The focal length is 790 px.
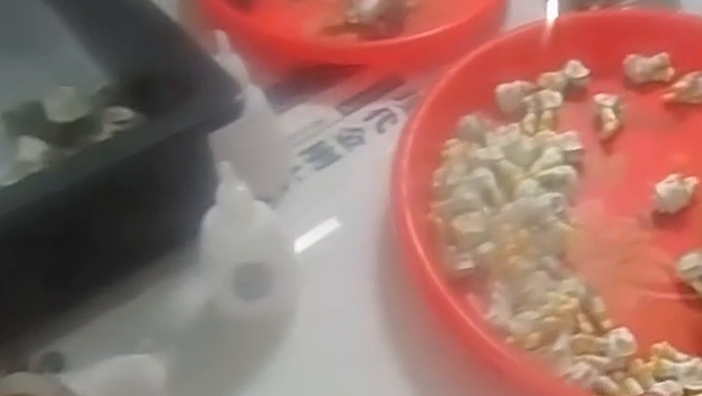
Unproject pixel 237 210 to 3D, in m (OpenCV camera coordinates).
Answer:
(-0.049, 0.006, 0.359)

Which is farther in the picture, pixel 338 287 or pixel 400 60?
pixel 400 60

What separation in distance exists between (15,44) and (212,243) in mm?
256

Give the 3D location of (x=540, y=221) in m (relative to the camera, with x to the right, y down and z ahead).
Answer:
(0.097, 0.012, 0.391)

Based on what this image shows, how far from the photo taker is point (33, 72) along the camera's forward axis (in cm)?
52.7

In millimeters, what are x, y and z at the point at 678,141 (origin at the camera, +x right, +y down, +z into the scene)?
(199, -35, 457)

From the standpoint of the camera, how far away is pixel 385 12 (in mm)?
544

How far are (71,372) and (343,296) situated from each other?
0.129 meters

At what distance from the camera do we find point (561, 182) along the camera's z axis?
1.357ft

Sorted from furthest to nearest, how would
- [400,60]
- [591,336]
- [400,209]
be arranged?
[400,60]
[400,209]
[591,336]

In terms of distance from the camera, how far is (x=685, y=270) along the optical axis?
15.06 inches

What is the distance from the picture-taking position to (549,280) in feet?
1.240

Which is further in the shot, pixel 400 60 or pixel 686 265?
pixel 400 60

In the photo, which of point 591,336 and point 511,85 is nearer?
point 591,336

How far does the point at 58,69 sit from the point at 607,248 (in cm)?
35.3

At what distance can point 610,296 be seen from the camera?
39.7 centimetres

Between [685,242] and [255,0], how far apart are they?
1.087 ft

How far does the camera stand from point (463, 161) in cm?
43.9

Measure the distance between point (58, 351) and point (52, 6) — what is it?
0.262 metres

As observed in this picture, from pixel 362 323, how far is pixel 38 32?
30.6cm

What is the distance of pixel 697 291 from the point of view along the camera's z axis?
38.2 centimetres

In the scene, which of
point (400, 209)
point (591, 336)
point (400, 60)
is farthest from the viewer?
point (400, 60)

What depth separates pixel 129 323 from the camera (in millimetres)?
393
